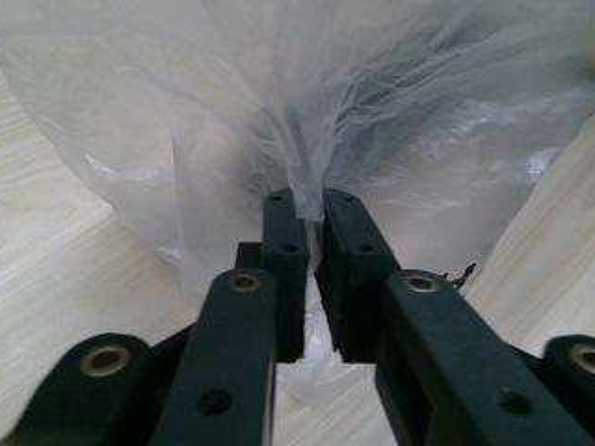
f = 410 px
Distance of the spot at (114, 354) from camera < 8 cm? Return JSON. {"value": true}
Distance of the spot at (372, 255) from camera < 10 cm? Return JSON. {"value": true}
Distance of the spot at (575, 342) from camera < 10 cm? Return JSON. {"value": true}
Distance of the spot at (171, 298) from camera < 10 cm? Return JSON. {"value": false}
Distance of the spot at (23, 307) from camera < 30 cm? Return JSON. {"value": true}
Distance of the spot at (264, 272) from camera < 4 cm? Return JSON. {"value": false}
